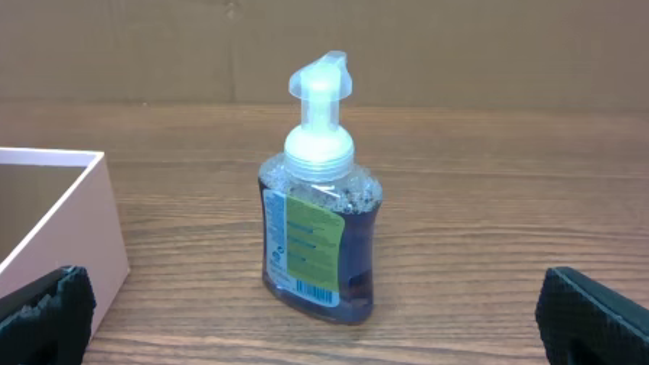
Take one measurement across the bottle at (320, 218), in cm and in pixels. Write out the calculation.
Actual size ~ 17.1 cm
Edge pixels: (320, 58), (320, 317)
Size in the image = 317 - 58 = 259 px
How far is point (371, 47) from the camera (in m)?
0.600
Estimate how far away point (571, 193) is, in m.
0.451
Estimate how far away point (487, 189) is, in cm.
45.7
